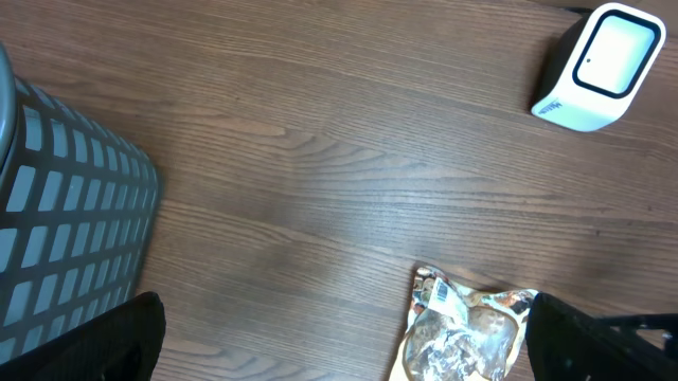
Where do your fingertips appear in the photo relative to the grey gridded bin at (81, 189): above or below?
The fingertips appear below the grey gridded bin at (81, 189) in the photo.

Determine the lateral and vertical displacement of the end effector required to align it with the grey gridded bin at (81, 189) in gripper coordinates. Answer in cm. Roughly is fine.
Move 19 centimeters left and 4 centimeters down.

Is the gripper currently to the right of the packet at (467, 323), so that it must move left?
no

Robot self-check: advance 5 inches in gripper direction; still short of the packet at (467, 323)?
yes

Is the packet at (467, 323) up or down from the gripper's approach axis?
Move the gripper down.

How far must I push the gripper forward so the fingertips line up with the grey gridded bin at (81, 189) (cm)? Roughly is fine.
15 centimeters ahead.

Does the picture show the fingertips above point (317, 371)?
Yes.

